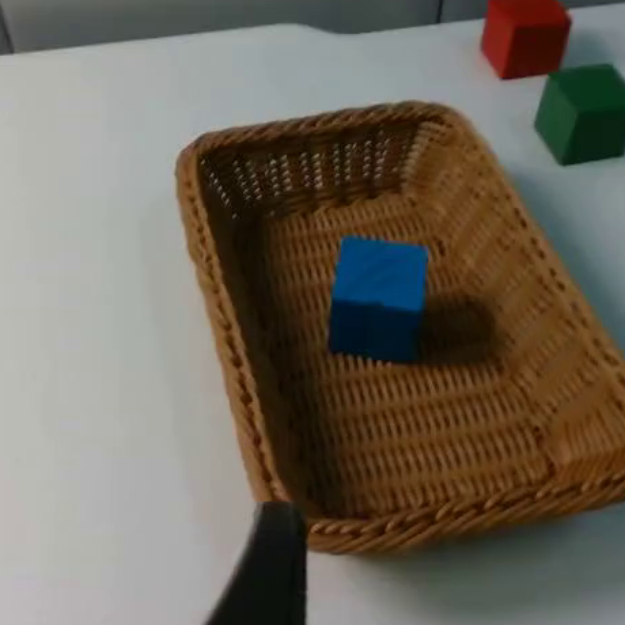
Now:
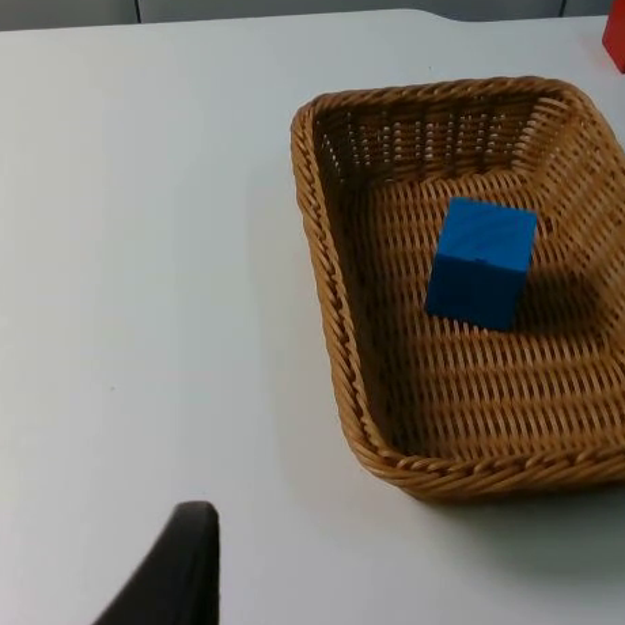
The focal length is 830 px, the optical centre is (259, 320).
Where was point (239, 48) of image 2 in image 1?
[119, 77]
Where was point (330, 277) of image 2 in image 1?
[228, 333]
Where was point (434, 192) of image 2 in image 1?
[327, 221]
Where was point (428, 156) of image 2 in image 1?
[318, 186]
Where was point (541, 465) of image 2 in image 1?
[451, 515]
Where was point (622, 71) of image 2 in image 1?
[502, 77]
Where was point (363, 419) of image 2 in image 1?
[272, 483]
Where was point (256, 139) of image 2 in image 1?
[143, 176]
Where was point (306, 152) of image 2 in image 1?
[193, 198]
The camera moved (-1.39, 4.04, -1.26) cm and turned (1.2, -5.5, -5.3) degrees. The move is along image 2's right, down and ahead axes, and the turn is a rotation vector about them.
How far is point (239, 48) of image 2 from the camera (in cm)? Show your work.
In image 1: (119, 77)
Lens distortion: small
Corrected for the turn = (119, 77) rotated by (-1.2, 5.5, 5.3) degrees = (222, 90)
Shift in y = 90 − 48 = 42 px
Pixels from centre = 90 − 320 = -230 px
Depth = (focal length × move down − pixels from centre × move ahead) ÷ shift = (830 × 4.04 − (-230) × (-1.26)) ÷ 42 = (3353.2 − 289.8) ÷ 42 = 3063.4 ÷ 42 = 72.9 cm
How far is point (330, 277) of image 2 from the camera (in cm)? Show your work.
In image 1: (228, 333)
Lens distortion: small
Corrected for the turn = (228, 333) rotated by (-1.2, 5.5, 5.3) degrees = (306, 351)
Shift in y = 351 − 277 = 74 px
Pixels from centre = 351 − 320 = 31 px
Depth = (focal length × move down − pixels from centre × move ahead) ÷ shift = (830 × 4.04 − 31 × (-1.26)) ÷ 74 = (3353.2 − (-39.06)) ÷ 74 = 3392.26 ÷ 74 = 45.8 cm
